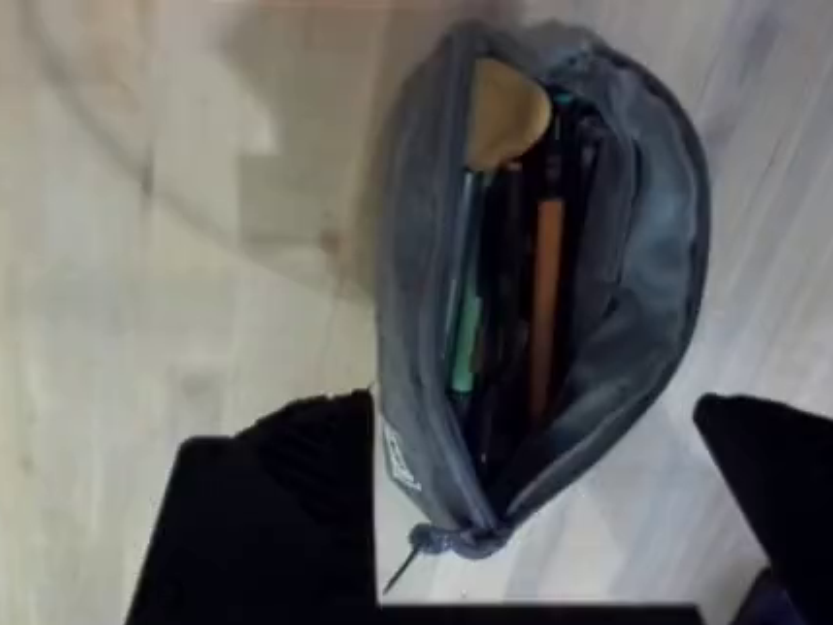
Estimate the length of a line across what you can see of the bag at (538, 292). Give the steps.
Real span ≈ 13.9 cm
Edges: (376, 288), (700, 296)
Apparent span = √((700 - 376)² + (296 - 288)²) = 324 px
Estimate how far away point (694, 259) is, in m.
0.244
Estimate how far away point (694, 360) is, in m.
0.366
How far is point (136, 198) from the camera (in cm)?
31.8
